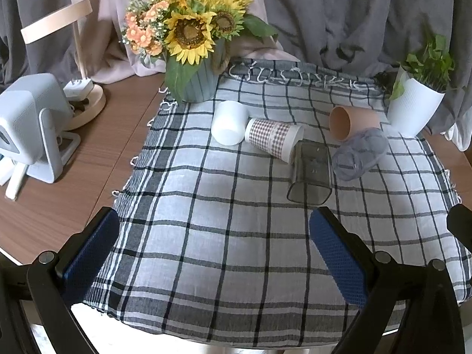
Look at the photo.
Hooking the white plant pot near (408, 113) and towing it rightward across the picture would take it which way, away from the centre or toward the centre? Answer: Away from the centre
Reading the photo left to right like a line of English text, do you come to the white plant pot near (408, 113) after or before the photo's centre? Answer: After
